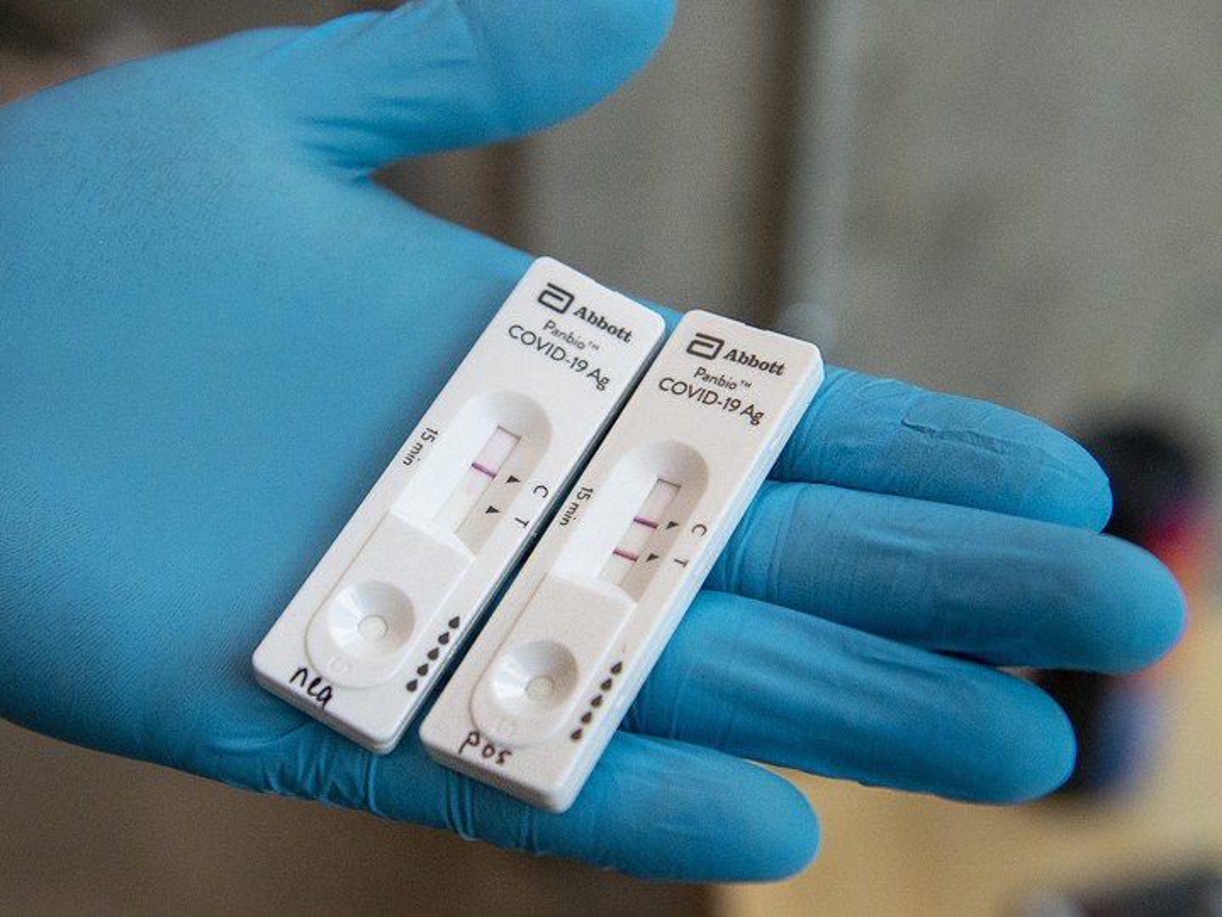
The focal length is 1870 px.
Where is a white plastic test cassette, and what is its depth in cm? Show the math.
Pixel: (622, 561)
Opposite edges: (482, 778), (767, 333)
Apparent size = sqrt((767 - 482)**2 + (778 - 333)**2) = 528 px
True size ~ 6.8 cm
Depth = focal length * true size / apparent size = 1870 * 6.8 / 528 = 24.1 cm
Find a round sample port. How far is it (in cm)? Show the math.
Pixel: (370, 620)
Opposite edges: (328, 624), (413, 615)
Apparent size = sqrt((413 - 328)**2 + (624 - 615)**2) = 85 px
True size ~ 1.1 cm
Depth = focal length * true size / apparent size = 1870 * 1.1 / 85 = 24.2 cm
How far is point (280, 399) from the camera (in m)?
0.26
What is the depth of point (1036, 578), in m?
0.23
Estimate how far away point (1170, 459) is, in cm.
31.9
